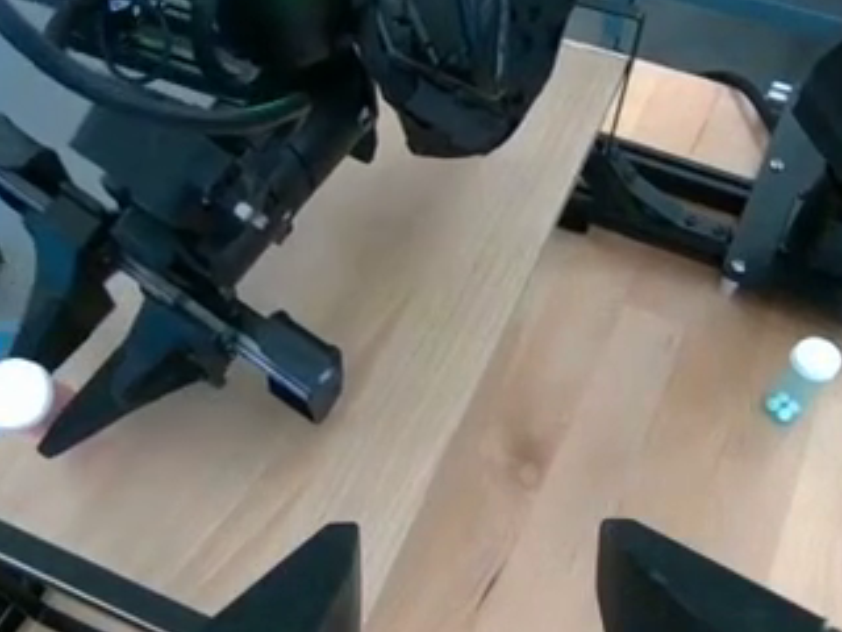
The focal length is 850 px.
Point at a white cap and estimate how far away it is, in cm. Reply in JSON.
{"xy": [19, 391], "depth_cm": 31.3}
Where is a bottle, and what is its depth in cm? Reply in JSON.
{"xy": [814, 359], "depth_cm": 50.2}
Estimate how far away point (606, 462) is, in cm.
53.7
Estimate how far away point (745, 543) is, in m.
0.51
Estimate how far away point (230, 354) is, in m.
0.35
